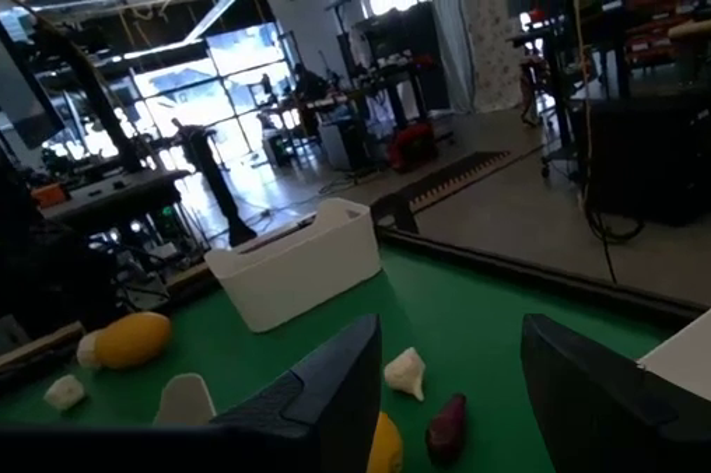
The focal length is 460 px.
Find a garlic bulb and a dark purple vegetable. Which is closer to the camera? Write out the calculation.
Garlic bulb: pixel (405, 370), depth ≈ 34.8 cm
Dark purple vegetable: pixel (445, 433), depth ≈ 28.7 cm
Compare the depths: 28.7 < 34.8
Closer: dark purple vegetable
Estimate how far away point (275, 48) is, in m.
4.78
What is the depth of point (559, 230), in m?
2.34
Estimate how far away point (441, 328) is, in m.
0.43
